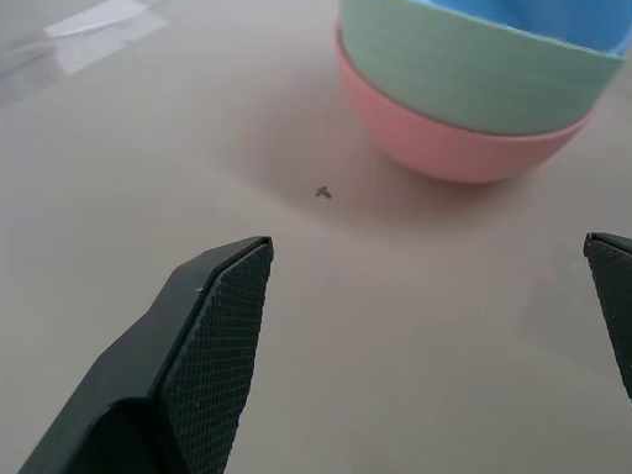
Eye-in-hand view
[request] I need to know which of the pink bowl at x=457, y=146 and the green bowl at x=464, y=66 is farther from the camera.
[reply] The pink bowl
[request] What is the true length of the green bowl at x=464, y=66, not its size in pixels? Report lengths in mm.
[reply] 110 millimeters
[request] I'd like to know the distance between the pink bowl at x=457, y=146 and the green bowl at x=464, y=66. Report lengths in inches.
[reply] 1.5 inches
